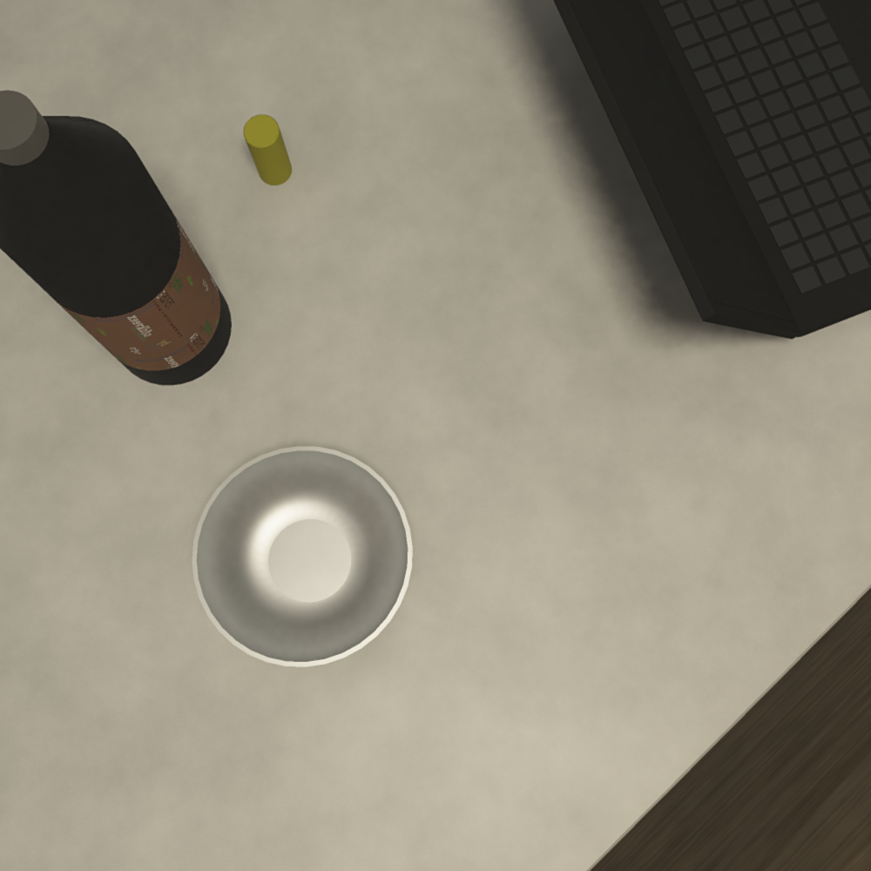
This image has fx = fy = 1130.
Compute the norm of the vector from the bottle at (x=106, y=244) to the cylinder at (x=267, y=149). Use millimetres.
234 mm

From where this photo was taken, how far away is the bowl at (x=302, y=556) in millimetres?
782 mm

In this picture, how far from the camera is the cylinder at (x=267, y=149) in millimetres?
788 mm

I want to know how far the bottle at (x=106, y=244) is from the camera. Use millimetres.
584 mm

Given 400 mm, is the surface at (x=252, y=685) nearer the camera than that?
no

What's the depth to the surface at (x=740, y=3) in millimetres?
857 mm

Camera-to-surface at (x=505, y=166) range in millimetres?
845 mm

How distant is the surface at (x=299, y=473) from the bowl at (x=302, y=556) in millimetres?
58 mm

